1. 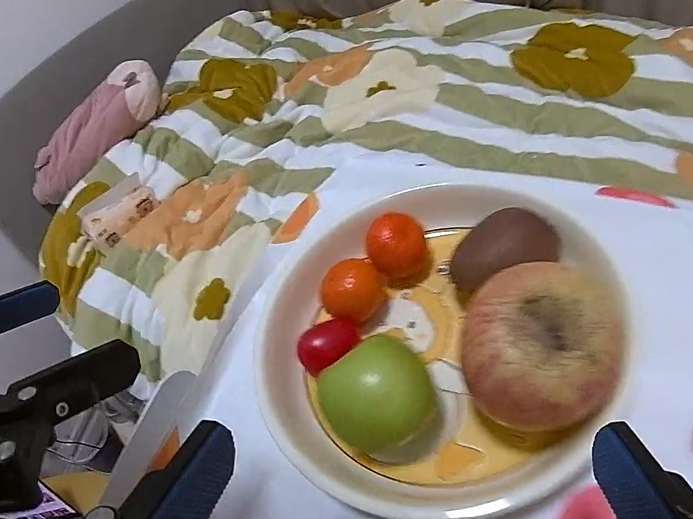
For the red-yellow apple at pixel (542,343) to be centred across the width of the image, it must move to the left.
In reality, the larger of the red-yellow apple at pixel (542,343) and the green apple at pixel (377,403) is the red-yellow apple.
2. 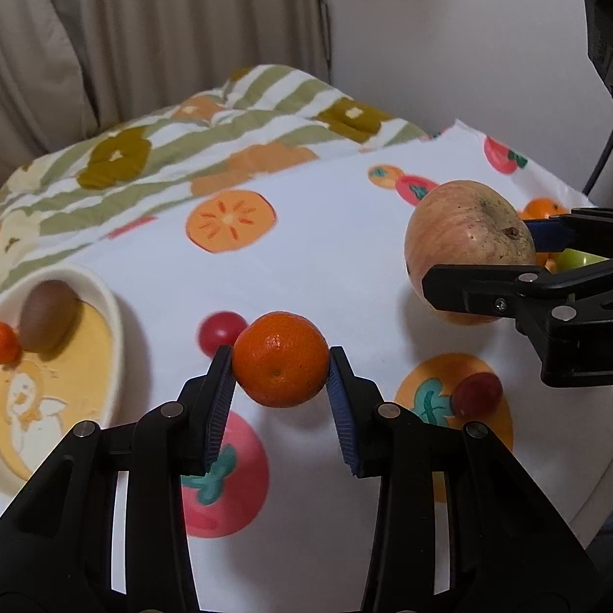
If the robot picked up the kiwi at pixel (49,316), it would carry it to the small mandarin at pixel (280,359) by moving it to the right in the frame.
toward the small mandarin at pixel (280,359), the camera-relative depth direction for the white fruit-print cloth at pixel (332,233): closer
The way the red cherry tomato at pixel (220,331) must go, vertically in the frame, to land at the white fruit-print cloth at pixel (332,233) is up.
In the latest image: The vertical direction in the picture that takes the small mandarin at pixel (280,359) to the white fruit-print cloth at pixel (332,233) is up.
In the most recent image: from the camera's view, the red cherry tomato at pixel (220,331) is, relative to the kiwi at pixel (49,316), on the right.
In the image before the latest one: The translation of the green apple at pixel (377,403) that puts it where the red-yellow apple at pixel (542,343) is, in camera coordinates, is 6 centimeters right, 3 centimeters up and 2 centimeters back.
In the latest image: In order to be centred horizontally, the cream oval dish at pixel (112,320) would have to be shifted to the right.
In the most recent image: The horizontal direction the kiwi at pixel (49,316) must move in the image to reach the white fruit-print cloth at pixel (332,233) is right.
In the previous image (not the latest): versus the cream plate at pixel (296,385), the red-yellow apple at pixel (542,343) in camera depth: closer
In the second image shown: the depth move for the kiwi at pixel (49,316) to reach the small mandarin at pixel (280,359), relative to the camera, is closer
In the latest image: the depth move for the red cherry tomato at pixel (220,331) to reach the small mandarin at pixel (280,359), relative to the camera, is closer
